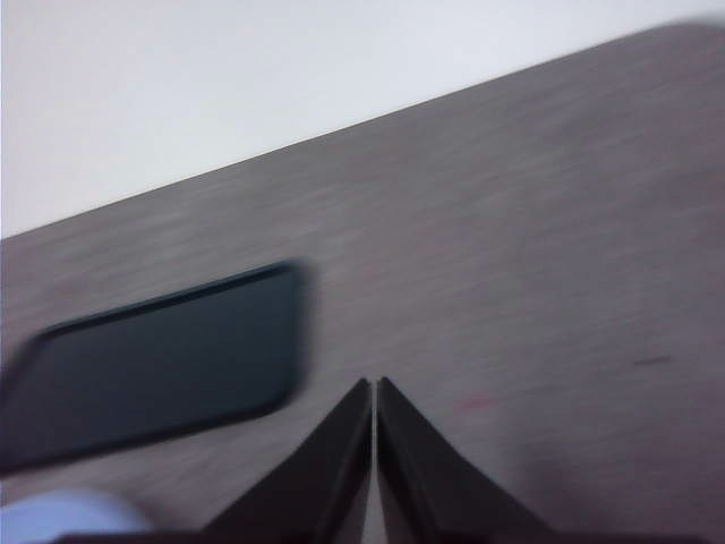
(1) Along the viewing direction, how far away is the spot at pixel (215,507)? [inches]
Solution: Around 10.3 inches.
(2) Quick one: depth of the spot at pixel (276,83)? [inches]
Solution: Depth: 27.5 inches.
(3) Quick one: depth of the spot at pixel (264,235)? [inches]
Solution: 20.2 inches.
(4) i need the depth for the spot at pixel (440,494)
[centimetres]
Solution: The spot at pixel (440,494) sits about 7.3 centimetres away.
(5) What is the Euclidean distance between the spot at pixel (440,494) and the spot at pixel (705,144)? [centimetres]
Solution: My estimate is 44.5 centimetres.
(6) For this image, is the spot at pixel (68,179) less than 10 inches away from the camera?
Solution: No
